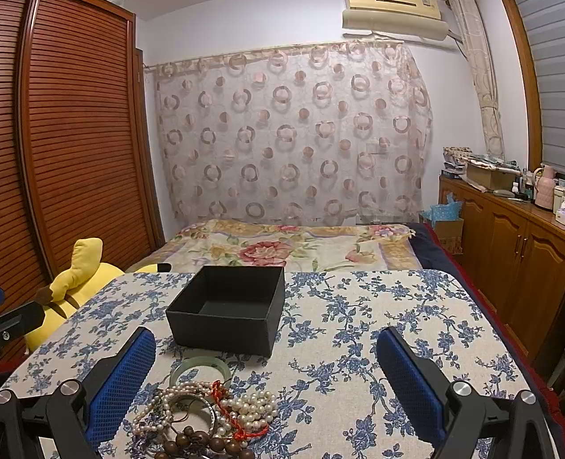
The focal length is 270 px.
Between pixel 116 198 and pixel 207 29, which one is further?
pixel 207 29

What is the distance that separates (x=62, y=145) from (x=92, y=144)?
0.179m

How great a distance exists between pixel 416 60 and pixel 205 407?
251.9cm

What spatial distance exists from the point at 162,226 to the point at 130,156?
1196mm

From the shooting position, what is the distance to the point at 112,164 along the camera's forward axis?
43.25 inches

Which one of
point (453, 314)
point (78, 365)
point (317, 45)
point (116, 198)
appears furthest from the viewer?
point (317, 45)

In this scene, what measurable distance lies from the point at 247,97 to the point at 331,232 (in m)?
1.336

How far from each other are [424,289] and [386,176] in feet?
6.095

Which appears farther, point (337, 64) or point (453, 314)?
point (337, 64)

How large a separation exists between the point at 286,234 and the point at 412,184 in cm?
124.9

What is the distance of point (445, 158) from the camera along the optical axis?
1.975 m

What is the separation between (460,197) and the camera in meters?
1.684

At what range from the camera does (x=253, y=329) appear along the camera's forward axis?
0.282 m

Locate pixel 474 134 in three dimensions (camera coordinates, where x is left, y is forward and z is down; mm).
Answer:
(-1676, 1847, -862)

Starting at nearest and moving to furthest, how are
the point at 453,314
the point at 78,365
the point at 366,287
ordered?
1. the point at 78,365
2. the point at 453,314
3. the point at 366,287

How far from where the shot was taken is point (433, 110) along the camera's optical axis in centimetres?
187.0

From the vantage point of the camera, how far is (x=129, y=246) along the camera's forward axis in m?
1.229

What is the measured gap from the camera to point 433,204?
2.097 metres

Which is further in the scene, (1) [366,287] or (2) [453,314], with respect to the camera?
(1) [366,287]

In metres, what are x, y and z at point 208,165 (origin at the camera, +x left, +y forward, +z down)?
(0.620, 2.231, -0.554)

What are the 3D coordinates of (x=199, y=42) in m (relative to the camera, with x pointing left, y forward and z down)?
(0.683, 1.910, -1.663)

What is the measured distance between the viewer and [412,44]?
5.607 ft

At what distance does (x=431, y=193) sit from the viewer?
6.821 feet
